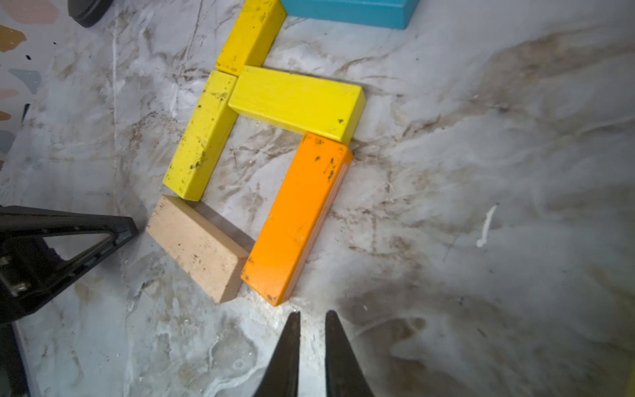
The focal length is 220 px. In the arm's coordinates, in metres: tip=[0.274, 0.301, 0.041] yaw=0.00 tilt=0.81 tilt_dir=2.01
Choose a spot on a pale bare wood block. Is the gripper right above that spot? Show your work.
Pale bare wood block: at (212, 258)
Where the gripper would land: (333, 312)
Error right in the image ≈ -0.072 m
Error up in the image ≈ 0.025 m
Image right, in the arm's axes = (cos(yaw), sin(yaw)) = (cos(0.00), sin(0.00)) = (1.000, 0.000)
Image up, in the arm's axes = (-sin(yaw), cos(yaw)) = (0.000, 1.000)
Move = error right × image right + error up × image up = -0.072 × (1.000, 0.000) + 0.025 × (0.000, 1.000) = (-0.072, 0.025) m
Goal = tip + move = (0.274, 0.301) + (-0.072, 0.025) = (0.202, 0.326) m
Distance to move = √((-0.072)² + 0.025²) = 0.076 m
Lined up (within 0.02 m)? 0.076 ≥ 0.02, so no
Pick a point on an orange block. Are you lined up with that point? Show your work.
Orange block: at (274, 265)
Where the gripper would land: (333, 312)
Error right in the image ≈ -0.028 m
Error up in the image ≈ 0.022 m
Image right, in the arm's axes = (cos(yaw), sin(yaw)) = (cos(0.00), sin(0.00)) = (1.000, 0.000)
Image up, in the arm's axes = (-sin(yaw), cos(yaw)) = (0.000, 1.000)
Move = error right × image right + error up × image up = -0.028 × (1.000, 0.000) + 0.022 × (0.000, 1.000) = (-0.028, 0.022) m
Goal = tip + move = (0.274, 0.301) + (-0.028, 0.022) = (0.246, 0.323) m
Distance to move = √((-0.028)² + 0.022²) = 0.036 m
Lined up (within 0.02 m)? 0.036 ≥ 0.02, so no
